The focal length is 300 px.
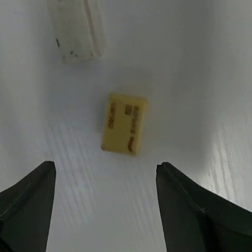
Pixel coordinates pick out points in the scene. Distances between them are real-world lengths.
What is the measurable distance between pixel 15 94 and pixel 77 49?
53mm

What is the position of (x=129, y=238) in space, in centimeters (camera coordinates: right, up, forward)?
(0.2, -7.4, 19.8)

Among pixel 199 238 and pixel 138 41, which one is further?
pixel 138 41

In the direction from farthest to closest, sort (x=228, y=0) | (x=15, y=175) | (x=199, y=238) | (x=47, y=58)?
(x=15, y=175) → (x=47, y=58) → (x=228, y=0) → (x=199, y=238)

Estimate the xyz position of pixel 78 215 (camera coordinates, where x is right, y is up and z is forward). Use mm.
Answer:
(-32, -60, 200)

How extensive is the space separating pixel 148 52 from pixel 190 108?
4.0cm

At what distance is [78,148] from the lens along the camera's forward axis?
0.616 ft

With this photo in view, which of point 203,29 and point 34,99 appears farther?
point 34,99

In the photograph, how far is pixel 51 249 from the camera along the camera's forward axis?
0.21 m

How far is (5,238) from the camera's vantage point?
0.244ft

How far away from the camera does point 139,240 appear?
0.646 ft

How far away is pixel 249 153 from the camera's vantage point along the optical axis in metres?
0.17

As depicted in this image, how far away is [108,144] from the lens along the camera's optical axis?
17.3 cm

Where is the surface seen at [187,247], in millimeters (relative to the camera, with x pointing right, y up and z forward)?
(19, -38, 95)

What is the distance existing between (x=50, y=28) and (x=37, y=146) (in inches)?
2.92

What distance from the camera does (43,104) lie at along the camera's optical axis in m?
0.18

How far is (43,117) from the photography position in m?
0.19

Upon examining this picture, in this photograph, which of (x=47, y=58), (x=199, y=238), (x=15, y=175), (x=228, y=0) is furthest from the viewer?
(x=15, y=175)

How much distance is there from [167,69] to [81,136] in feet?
0.22

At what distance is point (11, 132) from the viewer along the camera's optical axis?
0.630 ft

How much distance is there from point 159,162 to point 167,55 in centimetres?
6.3

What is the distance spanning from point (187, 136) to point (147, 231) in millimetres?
68

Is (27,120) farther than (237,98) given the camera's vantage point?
Yes
